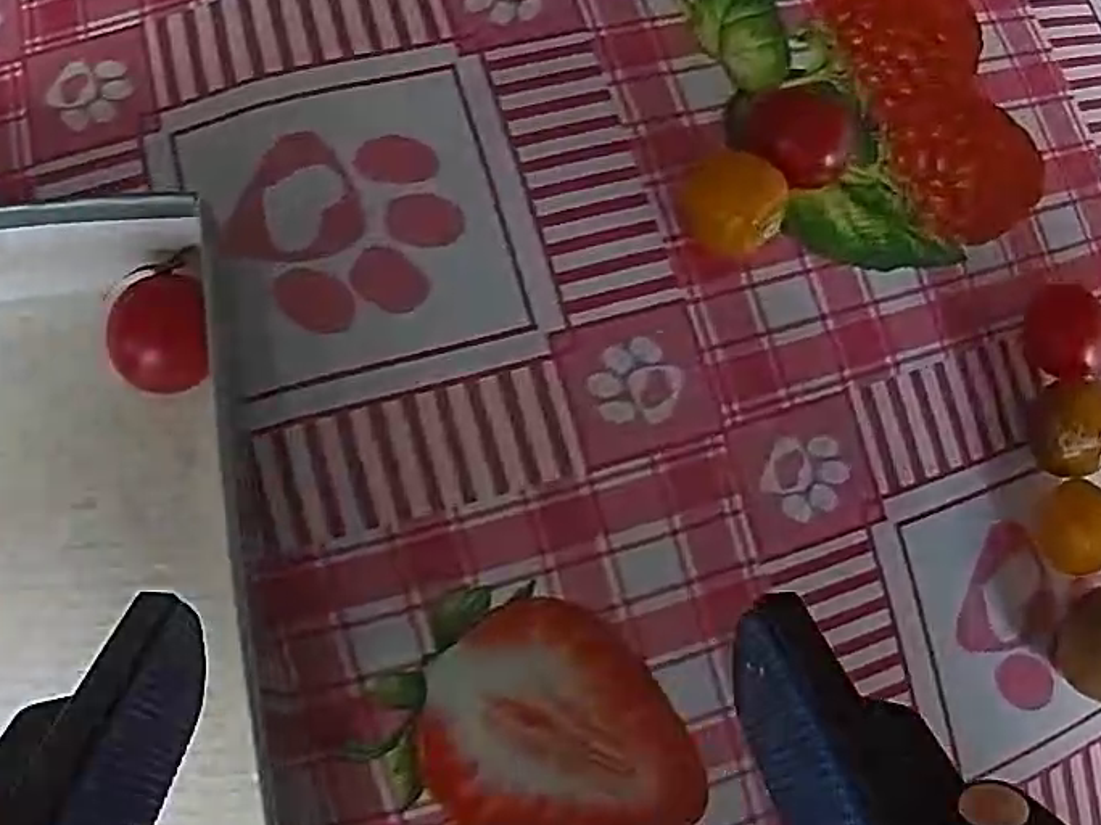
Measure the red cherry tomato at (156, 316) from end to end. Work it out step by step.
True span ≈ 2.3 cm
Edges: (156, 269), (156, 393)
Span in the image = 393 − 269 = 124 px
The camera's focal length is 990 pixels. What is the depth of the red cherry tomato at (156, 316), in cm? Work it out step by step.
Distance = focal length × true span / span in the image = 990 × 2.3 / 124 = 18.4 cm
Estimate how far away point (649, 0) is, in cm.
21.8
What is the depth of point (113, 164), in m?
0.204
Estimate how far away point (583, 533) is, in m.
0.191
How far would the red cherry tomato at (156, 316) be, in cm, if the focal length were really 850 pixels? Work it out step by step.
Distance = focal length × true span / span in the image = 850 × 2.3 / 124 = 15.8 cm
